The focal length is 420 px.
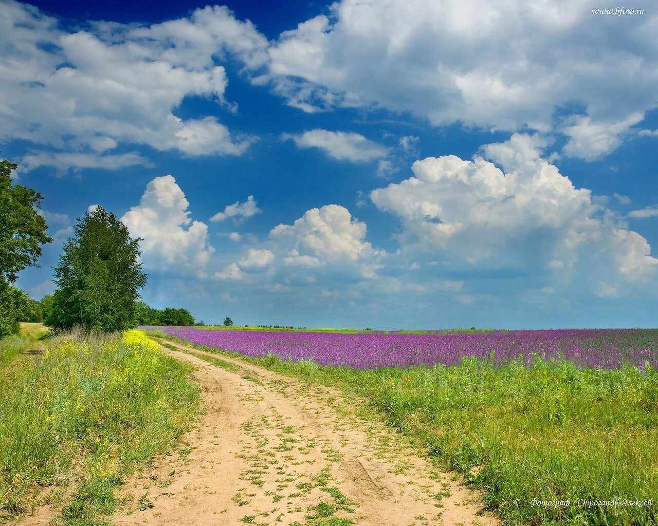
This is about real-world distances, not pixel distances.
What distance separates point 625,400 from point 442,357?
8701 millimetres

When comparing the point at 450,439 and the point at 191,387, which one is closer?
the point at 450,439

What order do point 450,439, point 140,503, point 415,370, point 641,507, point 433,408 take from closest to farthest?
point 641,507 → point 140,503 → point 450,439 → point 433,408 → point 415,370

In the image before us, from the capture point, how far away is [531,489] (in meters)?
5.52

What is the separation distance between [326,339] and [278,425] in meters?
21.0

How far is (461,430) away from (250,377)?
1123cm

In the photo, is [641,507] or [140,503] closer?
[641,507]

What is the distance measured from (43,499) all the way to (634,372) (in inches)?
557

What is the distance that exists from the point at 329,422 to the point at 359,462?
300cm

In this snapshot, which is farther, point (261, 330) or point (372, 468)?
point (261, 330)

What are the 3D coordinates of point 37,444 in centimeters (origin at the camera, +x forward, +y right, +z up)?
(690, -483, -301)

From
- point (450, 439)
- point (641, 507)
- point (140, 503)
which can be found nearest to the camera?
point (641, 507)

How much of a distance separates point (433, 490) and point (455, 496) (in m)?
0.35

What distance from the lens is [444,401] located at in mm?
10359

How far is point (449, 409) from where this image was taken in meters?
9.95

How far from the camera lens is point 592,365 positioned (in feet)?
48.2

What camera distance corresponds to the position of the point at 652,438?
7.23m

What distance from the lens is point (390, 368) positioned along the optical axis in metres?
16.6

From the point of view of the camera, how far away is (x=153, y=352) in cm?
2123

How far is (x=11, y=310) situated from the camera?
25.1m

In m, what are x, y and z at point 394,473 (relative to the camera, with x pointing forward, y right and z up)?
(6.98, 1.10, -3.53)

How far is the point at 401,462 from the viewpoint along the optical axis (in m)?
7.49

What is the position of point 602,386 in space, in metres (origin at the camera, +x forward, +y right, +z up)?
(10.94, 7.18, -3.24)
